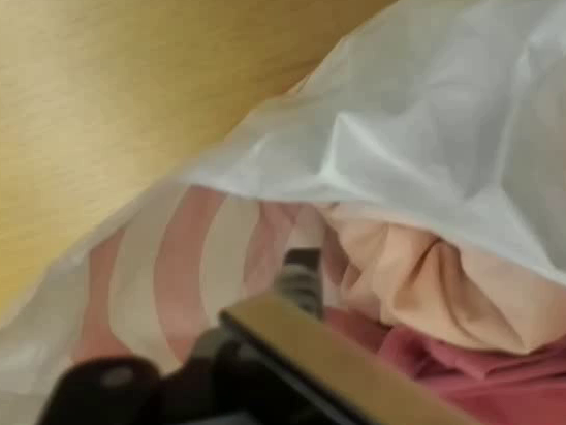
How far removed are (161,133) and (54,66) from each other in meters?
0.063

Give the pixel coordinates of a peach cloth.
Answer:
(464, 292)

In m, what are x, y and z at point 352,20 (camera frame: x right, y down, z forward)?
(0.033, -0.090, 0.349)

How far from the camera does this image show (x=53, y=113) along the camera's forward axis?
41.9 centimetres

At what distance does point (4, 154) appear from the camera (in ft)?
1.446

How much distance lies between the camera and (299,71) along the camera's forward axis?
36.9 cm

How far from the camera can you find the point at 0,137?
0.435m

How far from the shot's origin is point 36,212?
45.5cm

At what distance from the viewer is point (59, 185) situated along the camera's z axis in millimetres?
442

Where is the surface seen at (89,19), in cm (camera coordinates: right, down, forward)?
(-9.4, -9.6, 38.5)

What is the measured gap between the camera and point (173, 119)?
401 mm

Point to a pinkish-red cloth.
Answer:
(506, 390)

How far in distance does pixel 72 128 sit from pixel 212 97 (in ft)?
0.272

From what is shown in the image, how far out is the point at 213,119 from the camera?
39.5cm
